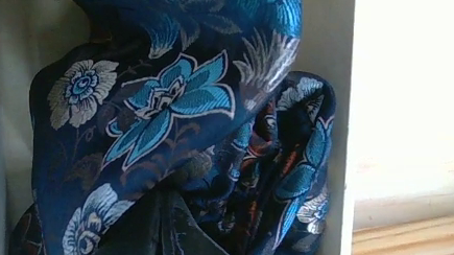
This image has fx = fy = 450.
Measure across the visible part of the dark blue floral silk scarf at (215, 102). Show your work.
True size ≈ 9.2 cm
Opposite edges: (30, 98), (334, 105)
Size in pixels = sqrt((334 - 30)^2 + (105 - 98)^2) = 304 px
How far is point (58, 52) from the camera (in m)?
0.158
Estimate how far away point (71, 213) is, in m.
0.104
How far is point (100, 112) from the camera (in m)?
0.110
